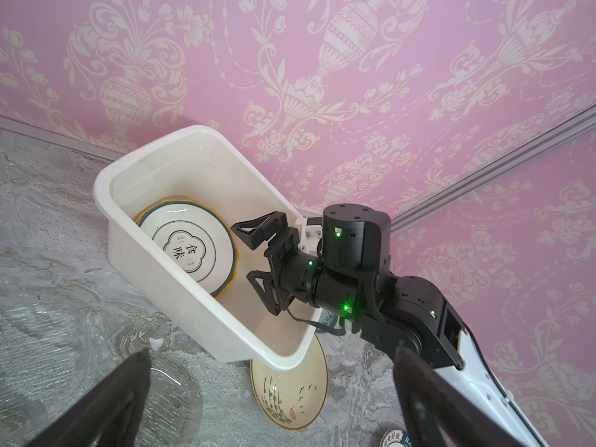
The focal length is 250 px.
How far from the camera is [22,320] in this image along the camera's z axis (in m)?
0.291

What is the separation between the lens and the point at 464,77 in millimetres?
517

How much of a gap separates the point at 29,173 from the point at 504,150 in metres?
1.055

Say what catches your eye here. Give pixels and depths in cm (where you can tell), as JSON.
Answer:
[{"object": "white plastic bin", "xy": [188, 309]}, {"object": "white dark-rimmed plate", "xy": [188, 248], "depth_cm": 44.3}]

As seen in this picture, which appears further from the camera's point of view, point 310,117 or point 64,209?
point 310,117

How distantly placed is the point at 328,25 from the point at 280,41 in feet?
0.251

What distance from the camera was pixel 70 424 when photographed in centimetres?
5.7

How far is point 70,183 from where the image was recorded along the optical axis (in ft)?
1.295

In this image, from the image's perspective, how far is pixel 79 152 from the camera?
1.411ft

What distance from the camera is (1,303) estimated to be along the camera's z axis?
11.18 inches

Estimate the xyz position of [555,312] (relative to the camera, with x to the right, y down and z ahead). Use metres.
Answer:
(0.589, 0.192, 0.651)

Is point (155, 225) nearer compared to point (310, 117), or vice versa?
point (155, 225)

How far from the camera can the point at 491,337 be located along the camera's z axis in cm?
72.6

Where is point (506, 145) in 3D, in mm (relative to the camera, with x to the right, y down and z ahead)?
(539, -191, 716)

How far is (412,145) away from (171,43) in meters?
0.560

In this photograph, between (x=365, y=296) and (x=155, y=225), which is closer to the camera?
(x=365, y=296)

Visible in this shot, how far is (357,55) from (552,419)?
833 millimetres

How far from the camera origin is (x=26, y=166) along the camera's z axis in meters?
0.363
